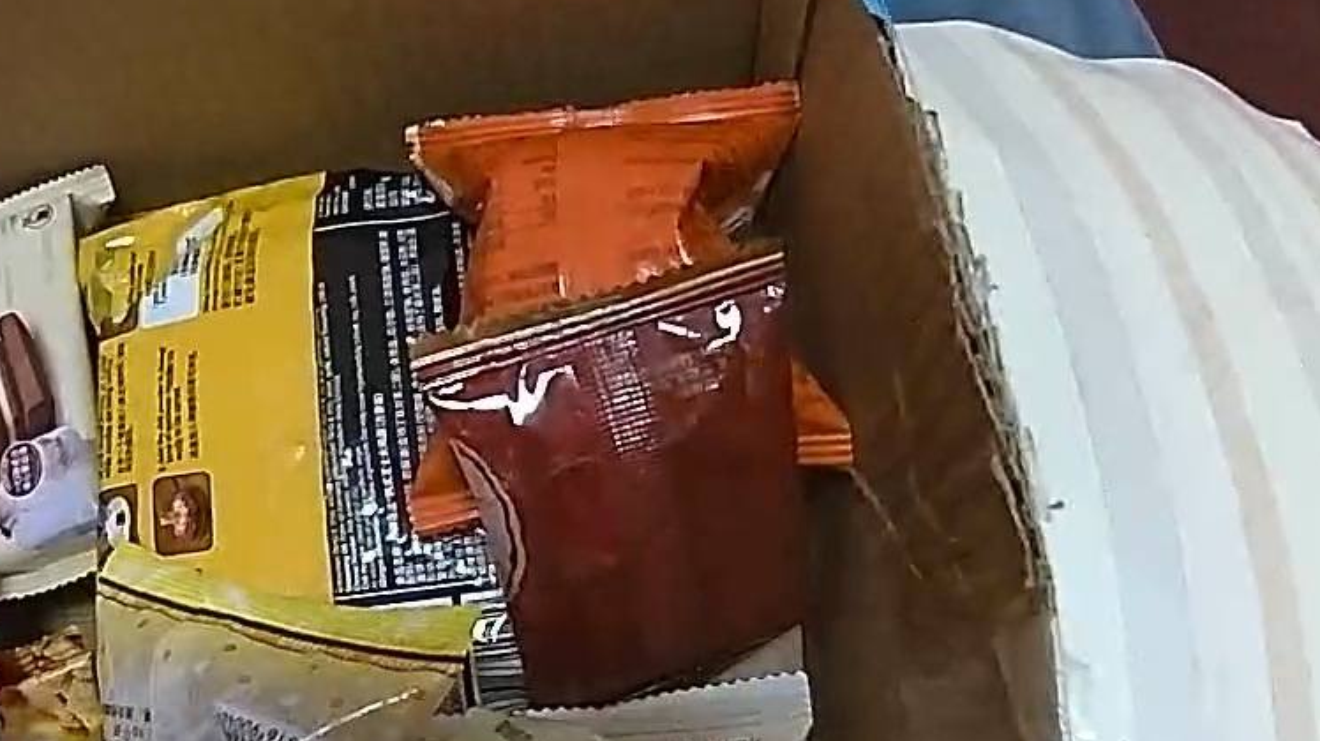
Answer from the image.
**Let's figure out how wide the dark red packet at (622,433) is.**
65 mm.

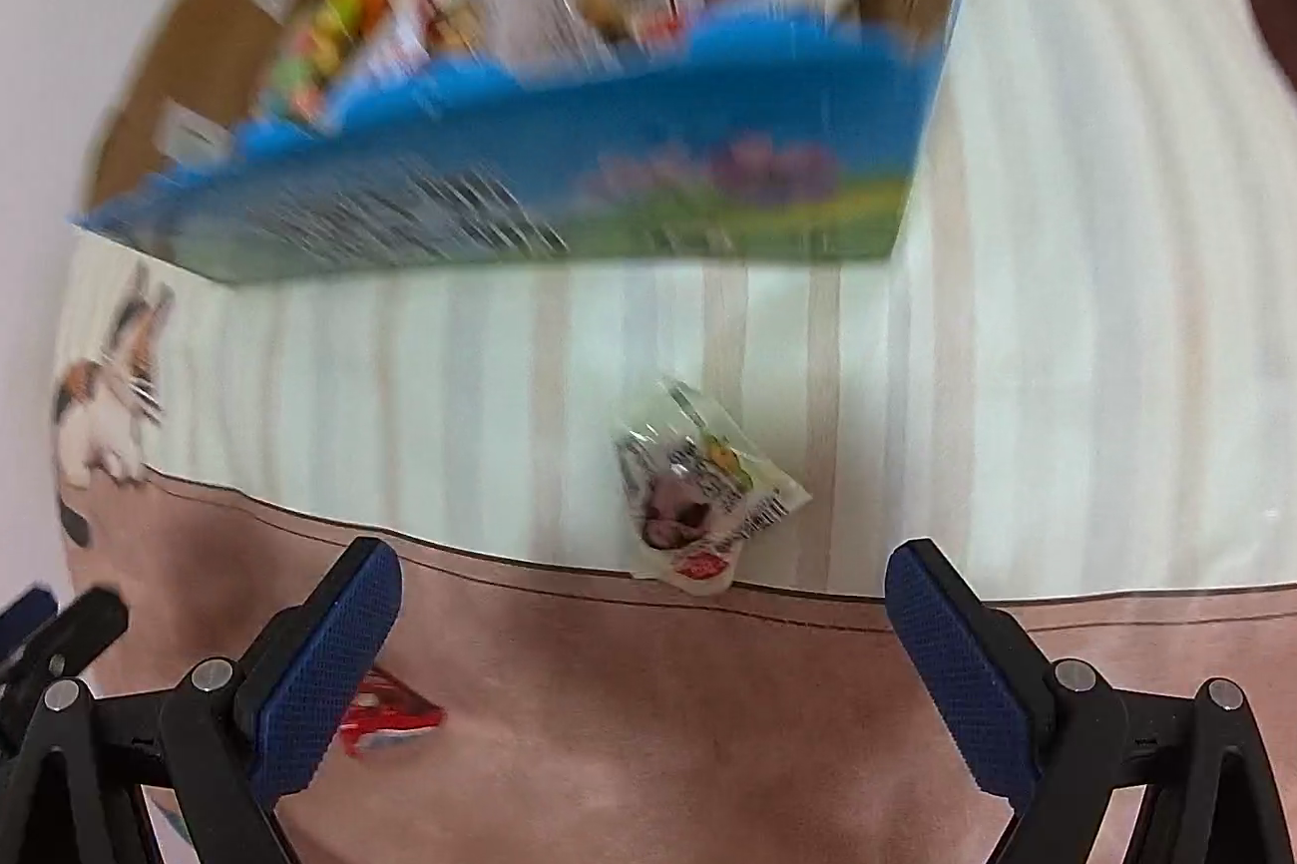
**Let's figure out how wide the white printed packet at (697,487) is.**
68 mm.

